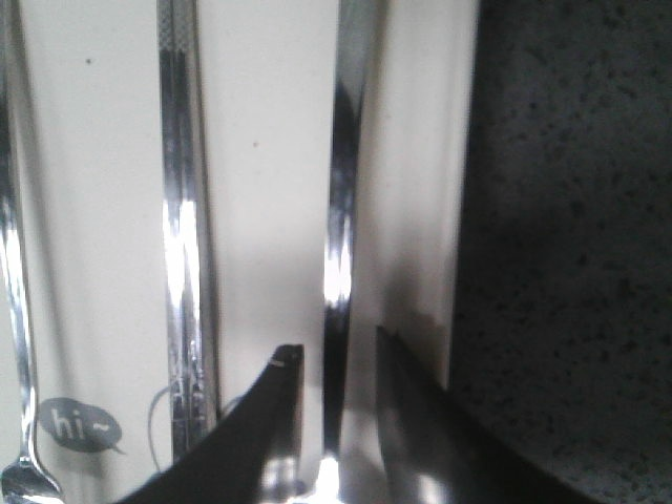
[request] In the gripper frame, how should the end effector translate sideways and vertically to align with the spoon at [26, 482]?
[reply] 10.2 centimetres left, then 6.1 centimetres down
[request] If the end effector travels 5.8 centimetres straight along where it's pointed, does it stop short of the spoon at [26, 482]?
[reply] No
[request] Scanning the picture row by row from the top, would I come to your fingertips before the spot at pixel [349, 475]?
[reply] Yes
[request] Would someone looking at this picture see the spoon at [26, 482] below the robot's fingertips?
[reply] Yes
